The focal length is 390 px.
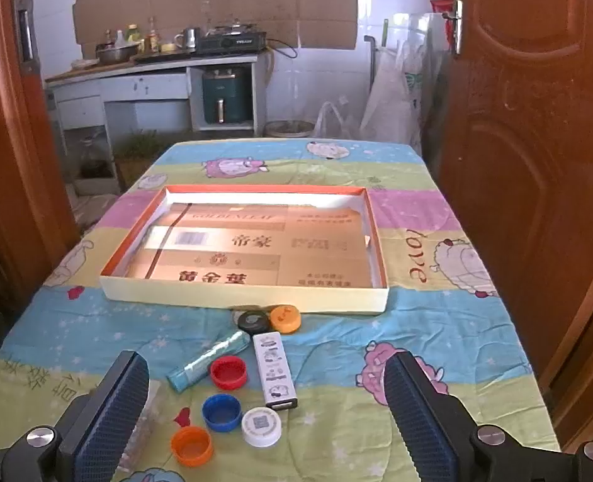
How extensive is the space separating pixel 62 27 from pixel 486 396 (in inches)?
114.61

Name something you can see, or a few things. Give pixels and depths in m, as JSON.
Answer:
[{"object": "kitchen counter", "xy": [151, 75], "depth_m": 1.706}, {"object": "shallow cardboard tray", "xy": [242, 296], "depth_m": 0.375}, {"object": "teal tube", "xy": [208, 361], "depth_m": 0.315}, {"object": "white stick", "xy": [275, 370], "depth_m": 0.306}, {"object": "orange cap", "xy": [284, 318], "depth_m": 0.359}]

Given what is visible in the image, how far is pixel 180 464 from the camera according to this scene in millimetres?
240

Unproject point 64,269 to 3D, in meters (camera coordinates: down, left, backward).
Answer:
(0.035, 0.293, -0.430)

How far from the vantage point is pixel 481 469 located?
6.5 centimetres

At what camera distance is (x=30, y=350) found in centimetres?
31.4

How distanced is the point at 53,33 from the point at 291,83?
5.630ft

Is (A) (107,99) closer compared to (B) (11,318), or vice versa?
(B) (11,318)

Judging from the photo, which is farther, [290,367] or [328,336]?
[328,336]

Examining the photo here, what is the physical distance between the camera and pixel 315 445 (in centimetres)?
25.8

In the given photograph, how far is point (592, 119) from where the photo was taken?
1.583ft

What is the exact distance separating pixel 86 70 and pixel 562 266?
7.193ft

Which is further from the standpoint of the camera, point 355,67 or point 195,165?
point 355,67

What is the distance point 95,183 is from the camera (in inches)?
82.11

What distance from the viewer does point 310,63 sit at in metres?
2.12

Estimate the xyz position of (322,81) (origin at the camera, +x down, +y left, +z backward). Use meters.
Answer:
(-0.943, -0.164, -2.165)

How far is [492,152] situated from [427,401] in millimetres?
960

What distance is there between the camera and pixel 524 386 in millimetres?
294
